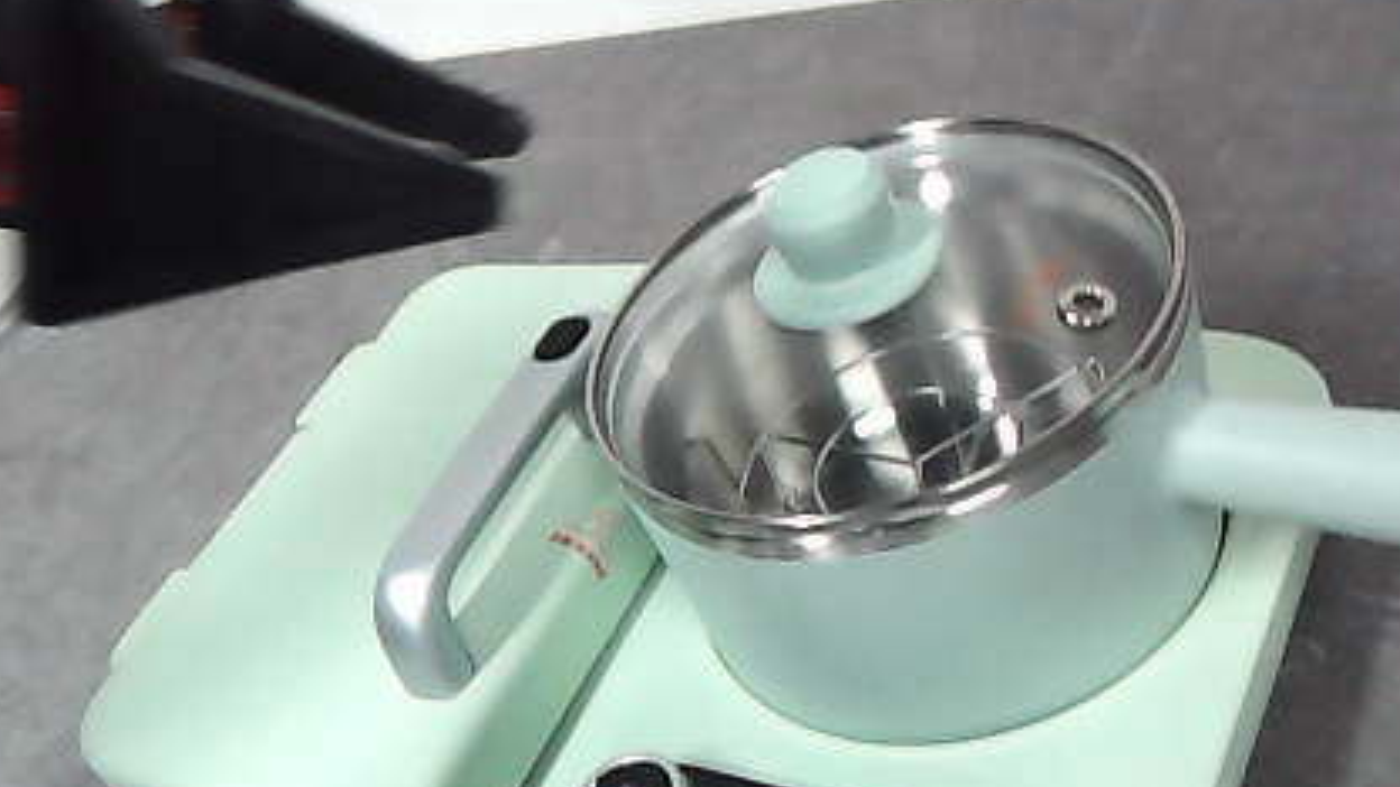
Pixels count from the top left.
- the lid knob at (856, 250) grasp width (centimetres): 4.2
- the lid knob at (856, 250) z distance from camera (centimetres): 37.0
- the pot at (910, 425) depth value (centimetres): 40.0
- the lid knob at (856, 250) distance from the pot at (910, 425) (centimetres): 5.4
